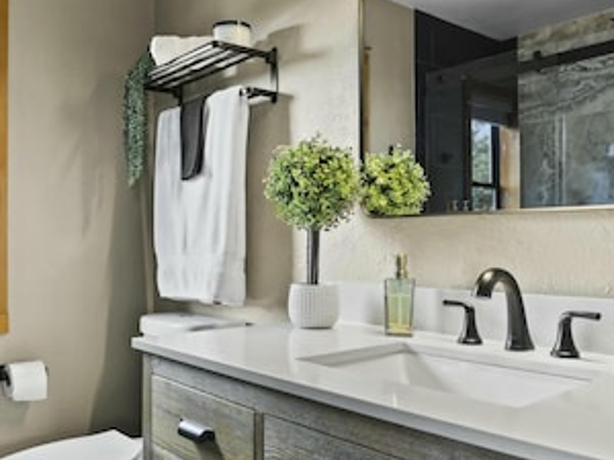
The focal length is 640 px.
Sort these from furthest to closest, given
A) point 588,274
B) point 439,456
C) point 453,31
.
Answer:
1. point 453,31
2. point 588,274
3. point 439,456

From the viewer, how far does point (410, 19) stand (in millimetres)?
1682

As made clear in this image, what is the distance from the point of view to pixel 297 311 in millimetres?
1671

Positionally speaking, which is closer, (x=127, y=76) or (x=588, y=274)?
(x=588, y=274)

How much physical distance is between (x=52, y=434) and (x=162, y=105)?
53.7 inches

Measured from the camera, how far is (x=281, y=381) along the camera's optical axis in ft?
3.47

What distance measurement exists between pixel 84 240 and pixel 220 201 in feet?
2.40

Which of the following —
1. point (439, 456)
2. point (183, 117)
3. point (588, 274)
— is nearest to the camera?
point (439, 456)

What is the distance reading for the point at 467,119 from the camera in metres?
1.54

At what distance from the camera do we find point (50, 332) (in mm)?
2436

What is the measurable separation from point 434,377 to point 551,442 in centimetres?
68

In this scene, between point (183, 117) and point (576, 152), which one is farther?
point (183, 117)

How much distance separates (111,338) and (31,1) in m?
1.31

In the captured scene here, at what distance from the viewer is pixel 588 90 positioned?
4.25 ft

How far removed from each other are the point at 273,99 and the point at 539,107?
952 mm

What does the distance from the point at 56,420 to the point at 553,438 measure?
2.17 m

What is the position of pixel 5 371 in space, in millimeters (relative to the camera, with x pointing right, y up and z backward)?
(-1071, -506, -2293)

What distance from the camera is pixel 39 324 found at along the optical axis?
242cm

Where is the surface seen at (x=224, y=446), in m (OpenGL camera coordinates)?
(-0.16, -0.42, -1.22)

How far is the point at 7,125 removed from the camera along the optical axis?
2353 mm

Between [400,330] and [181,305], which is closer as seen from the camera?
[400,330]

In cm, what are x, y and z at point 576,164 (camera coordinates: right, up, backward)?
(56, 13, -131)

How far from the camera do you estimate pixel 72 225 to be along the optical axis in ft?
8.24
